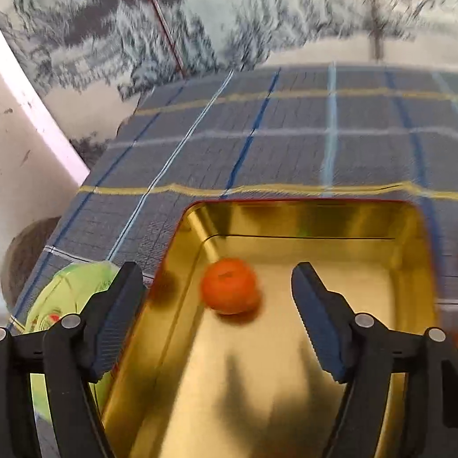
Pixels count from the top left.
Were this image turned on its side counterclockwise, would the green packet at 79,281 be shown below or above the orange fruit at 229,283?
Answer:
Below.
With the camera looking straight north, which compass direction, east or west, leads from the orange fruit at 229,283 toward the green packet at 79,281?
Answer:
West.
